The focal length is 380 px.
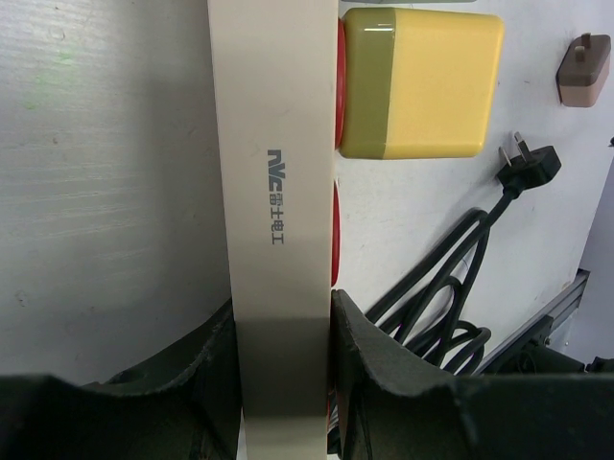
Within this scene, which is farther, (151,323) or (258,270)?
(151,323)

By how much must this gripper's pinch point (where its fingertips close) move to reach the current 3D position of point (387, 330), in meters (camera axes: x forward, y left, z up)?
(0.084, -0.054, -0.036)

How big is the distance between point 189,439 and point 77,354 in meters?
0.072

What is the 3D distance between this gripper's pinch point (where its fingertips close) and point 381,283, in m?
0.085

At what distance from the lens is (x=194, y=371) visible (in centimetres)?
7.4

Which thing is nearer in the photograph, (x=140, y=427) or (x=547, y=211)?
(x=140, y=427)

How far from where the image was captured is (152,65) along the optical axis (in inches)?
4.19

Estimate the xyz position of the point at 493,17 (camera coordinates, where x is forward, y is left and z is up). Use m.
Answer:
(0.103, -0.050, 0.060)

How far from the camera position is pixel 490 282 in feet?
1.118

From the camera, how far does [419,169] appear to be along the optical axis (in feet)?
0.696

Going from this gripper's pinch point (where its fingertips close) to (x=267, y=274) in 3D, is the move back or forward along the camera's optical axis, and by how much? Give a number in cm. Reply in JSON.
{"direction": "back", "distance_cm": 4.7}

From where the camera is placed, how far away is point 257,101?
85 millimetres

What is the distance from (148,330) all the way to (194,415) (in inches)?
2.79

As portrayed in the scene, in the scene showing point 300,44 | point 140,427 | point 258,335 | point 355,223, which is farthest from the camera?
point 355,223

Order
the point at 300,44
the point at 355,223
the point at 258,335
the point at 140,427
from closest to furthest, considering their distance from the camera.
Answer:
the point at 140,427 < the point at 300,44 < the point at 258,335 < the point at 355,223

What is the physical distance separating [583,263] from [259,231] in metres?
0.760

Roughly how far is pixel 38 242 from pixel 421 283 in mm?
211

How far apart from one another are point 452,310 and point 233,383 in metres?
0.217

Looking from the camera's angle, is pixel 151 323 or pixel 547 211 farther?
pixel 547 211

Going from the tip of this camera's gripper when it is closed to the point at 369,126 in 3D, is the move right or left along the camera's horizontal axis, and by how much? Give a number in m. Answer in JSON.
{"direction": "right", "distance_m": 0.024}

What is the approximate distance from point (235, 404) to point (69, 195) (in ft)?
0.246

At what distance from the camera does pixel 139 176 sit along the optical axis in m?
0.112

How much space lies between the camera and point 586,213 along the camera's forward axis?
53.6 centimetres

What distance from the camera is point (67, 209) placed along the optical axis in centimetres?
10.2

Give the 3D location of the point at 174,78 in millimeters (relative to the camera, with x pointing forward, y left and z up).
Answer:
(111, 42, 47)

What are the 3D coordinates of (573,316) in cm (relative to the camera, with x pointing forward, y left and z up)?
(67.5, -47.4, -15.3)

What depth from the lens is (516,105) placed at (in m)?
0.274
